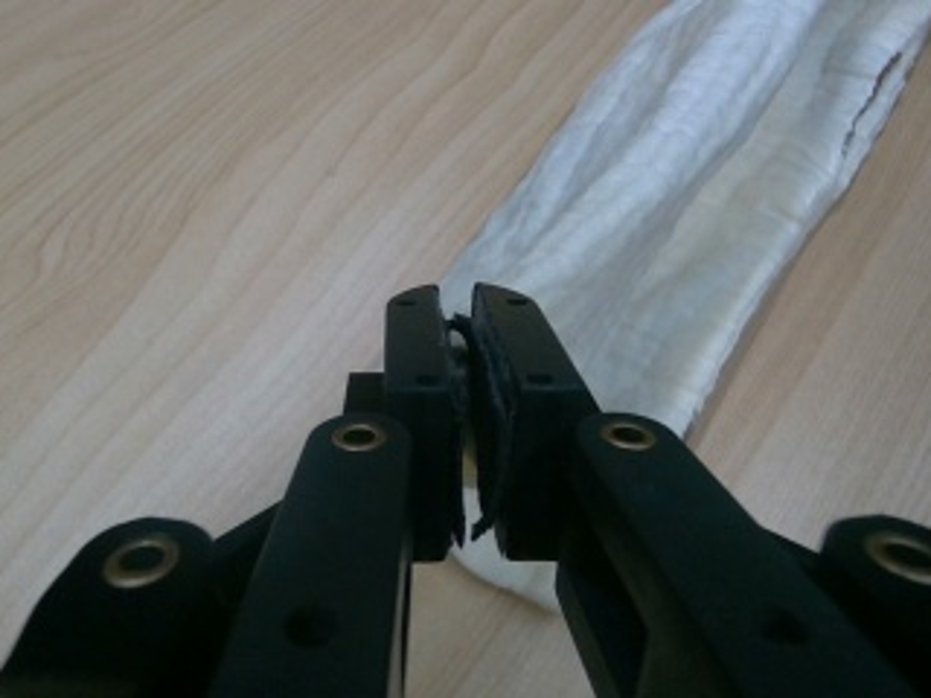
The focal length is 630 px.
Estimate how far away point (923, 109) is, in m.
0.222
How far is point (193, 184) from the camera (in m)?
0.207
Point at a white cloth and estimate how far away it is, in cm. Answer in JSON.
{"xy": [670, 202], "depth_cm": 19.6}
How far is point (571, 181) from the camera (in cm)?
19.9
